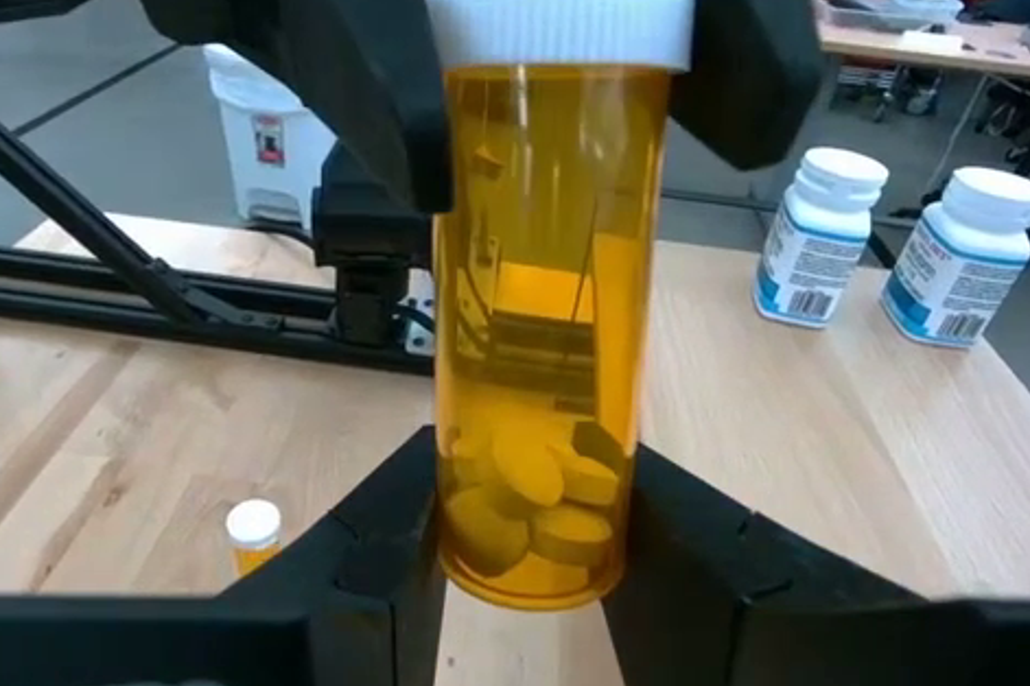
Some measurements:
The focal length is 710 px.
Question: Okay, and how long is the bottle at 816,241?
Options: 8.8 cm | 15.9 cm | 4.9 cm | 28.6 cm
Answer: 8.8 cm

